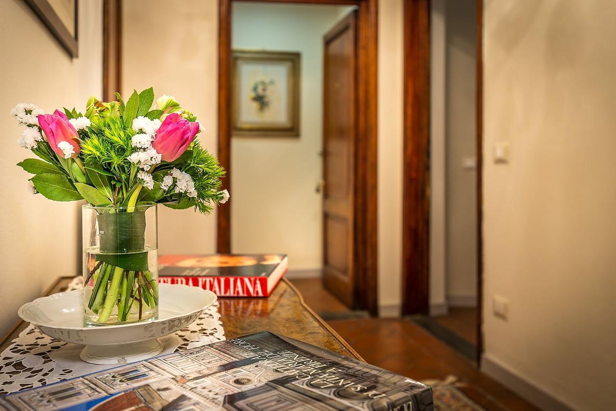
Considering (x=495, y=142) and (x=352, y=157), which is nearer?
(x=495, y=142)

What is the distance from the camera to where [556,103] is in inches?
86.6

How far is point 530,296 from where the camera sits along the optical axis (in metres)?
2.40

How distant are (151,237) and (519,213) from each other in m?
2.07

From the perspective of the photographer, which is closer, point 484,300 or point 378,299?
point 484,300

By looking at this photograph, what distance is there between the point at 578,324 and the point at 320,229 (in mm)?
3267

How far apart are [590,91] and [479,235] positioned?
1.01 meters

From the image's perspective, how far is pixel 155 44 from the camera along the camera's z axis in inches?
131

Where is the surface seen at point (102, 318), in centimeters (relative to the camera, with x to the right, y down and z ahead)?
(-31, 17, 77)

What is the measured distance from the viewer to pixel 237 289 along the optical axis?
1.20 metres

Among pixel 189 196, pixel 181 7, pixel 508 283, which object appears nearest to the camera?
pixel 189 196

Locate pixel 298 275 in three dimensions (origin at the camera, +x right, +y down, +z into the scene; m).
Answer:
(-0.10, 0.70, 5.16)

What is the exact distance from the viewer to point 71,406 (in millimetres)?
515

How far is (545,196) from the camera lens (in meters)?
2.28

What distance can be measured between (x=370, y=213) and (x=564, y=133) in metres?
1.73

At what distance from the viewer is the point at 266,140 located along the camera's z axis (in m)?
5.05

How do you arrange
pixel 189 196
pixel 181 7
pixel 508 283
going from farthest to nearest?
pixel 181 7
pixel 508 283
pixel 189 196

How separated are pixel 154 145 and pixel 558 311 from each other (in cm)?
205

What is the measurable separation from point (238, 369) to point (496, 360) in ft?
7.84

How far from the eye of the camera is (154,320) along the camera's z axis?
0.80 meters

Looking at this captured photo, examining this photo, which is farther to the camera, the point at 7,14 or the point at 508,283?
the point at 508,283

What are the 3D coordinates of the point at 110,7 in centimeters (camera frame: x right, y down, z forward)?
(-104, -105, 270)

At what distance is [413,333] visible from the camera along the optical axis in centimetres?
344
